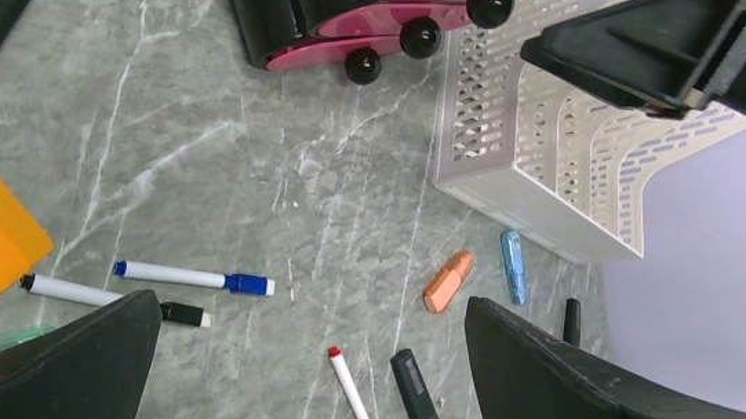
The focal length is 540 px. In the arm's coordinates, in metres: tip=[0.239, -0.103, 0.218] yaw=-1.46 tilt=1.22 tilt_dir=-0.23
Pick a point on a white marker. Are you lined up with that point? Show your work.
White marker: at (40, 285)
Spot straight below the gripper: (69, 325)
Offset right in the picture ≈ -0.018 m
Offset up in the picture ≈ 0.020 m
Picture right, in the arm's axes = (cos(yaw), sin(yaw)) = (cos(-1.46), sin(-1.46)) = (0.111, -0.994)
Picture up, in the arm's axes = (-sin(yaw), cos(yaw)) = (0.994, 0.111)
Move = offset right × picture right + offset up × picture up = -0.018 × (0.111, -0.994) + 0.020 × (0.994, 0.111) = (0.018, 0.020) m
New position = tip + move = (0.239, -0.103) + (0.018, 0.020) = (0.257, -0.083) m
Distance to move = √(0.018² + 0.020²) = 0.027 m
Lined up (within 0.02 m)? 0.027 ≥ 0.02, so no
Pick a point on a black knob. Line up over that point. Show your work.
Black knob: at (491, 0)
Spot straight below the gripper: (69, 325)
Offset right in the picture ≈ 0.178 m
Offset up in the picture ≈ 0.206 m
Picture right, in the arm's axes = (cos(yaw), sin(yaw)) = (cos(-1.46), sin(-1.46)) = (0.111, -0.994)
Picture up, in the arm's axes = (-sin(yaw), cos(yaw)) = (0.994, 0.111)
Move = offset right × picture right + offset up × picture up = 0.178 × (0.111, -0.994) + 0.206 × (0.994, 0.111) = (0.225, -0.154) m
New position = tip + move = (0.239, -0.103) + (0.225, -0.154) = (0.464, -0.257) m
Distance to move = √(0.225² + (-0.154)²) = 0.273 m
Lined up before moving (within 0.02 m)? 0.273 ≥ 0.02, so no
